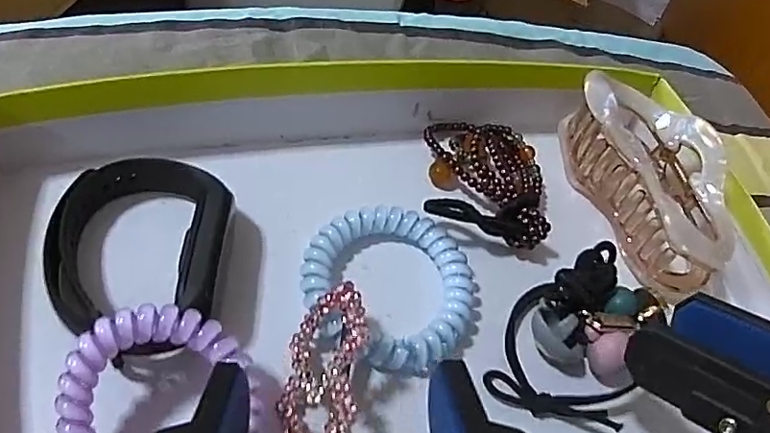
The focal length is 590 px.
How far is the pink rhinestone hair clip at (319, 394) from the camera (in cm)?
15.9
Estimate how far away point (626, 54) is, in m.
0.301
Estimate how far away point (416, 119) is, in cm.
21.8
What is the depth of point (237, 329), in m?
0.163
